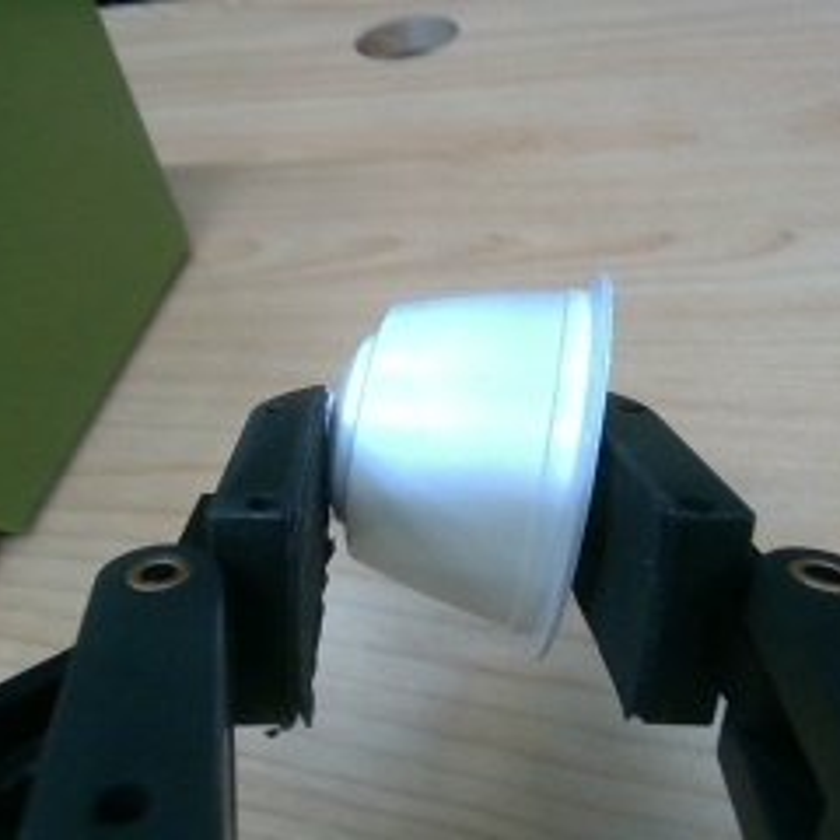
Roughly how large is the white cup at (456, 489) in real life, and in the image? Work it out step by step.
True size ≈ 3.9 cm
Opposite edges: (441, 600), (484, 295)
Size in pixels = √((484 − 441)² + (600 − 295)²) = 308 px
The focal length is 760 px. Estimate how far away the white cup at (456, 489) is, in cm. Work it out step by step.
Depth = focal length × true size / size in pixels = 760 × 3.9 / 308 = 9.6 cm
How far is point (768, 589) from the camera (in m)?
0.067
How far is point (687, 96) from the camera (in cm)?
28.0
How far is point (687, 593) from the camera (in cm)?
7.3
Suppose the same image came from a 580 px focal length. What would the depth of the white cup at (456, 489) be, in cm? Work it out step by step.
Depth = focal length × true size / size in pixels = 580 × 3.9 / 308 = 7.3 cm
